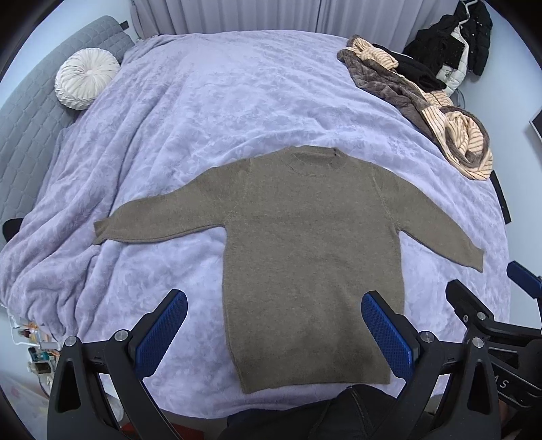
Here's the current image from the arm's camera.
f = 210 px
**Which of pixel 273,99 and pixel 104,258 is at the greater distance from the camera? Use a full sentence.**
Between pixel 273,99 and pixel 104,258, the object deeper in the scene is pixel 273,99.

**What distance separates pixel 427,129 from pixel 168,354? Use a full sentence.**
Pixel 427,129 and pixel 168,354 are 100.3 cm apart.

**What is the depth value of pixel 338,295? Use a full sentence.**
The distance between the lens and pixel 338,295 is 39.8 cm.

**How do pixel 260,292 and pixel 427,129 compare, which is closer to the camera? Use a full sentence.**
For pixel 260,292 versus pixel 427,129, closer to the camera is pixel 260,292.

